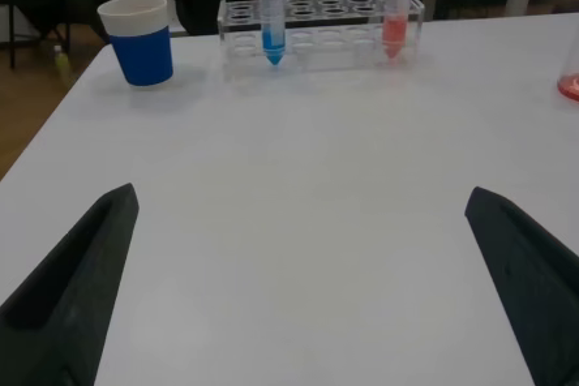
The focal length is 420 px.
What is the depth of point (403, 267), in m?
0.286
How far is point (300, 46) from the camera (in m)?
0.525
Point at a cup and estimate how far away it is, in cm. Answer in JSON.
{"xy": [136, 20], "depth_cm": 44.9}
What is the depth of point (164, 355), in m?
0.247
